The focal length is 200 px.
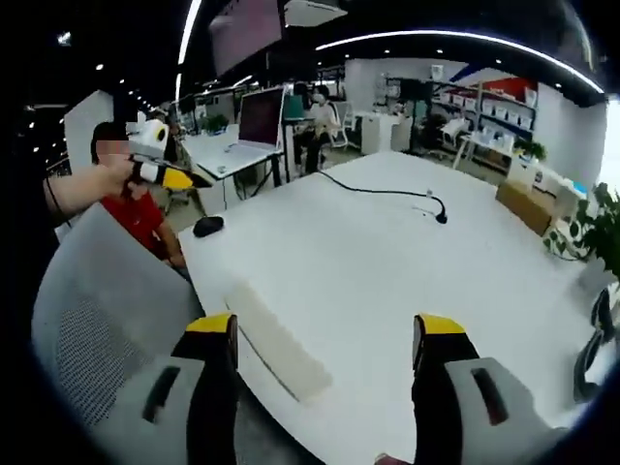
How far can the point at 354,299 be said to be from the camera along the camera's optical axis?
1.147 feet

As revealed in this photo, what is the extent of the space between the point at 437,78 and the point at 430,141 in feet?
7.54

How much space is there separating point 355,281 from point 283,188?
507 millimetres

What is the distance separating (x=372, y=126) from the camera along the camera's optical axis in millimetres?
3467

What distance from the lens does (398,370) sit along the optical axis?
229mm

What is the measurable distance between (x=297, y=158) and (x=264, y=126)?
1.97 meters

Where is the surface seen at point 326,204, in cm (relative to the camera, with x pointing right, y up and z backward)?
(2.1, 7.0, -63.9)

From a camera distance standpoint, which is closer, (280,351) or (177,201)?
(280,351)

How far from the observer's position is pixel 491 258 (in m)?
0.38

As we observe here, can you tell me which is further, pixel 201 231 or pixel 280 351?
pixel 201 231

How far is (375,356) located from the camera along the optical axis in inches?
10.07

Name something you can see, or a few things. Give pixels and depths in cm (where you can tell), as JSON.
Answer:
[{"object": "cream strip", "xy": [275, 339], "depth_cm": 29.1}, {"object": "grey mesh chair", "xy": [86, 320]}]

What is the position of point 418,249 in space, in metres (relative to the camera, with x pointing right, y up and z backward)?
(0.230, -0.052, -0.444)

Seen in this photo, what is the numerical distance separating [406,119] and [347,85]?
2.38m

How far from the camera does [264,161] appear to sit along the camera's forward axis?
0.72m

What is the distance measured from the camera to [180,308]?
29.3 cm

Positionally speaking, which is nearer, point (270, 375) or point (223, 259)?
point (270, 375)

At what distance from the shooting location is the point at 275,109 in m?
0.69
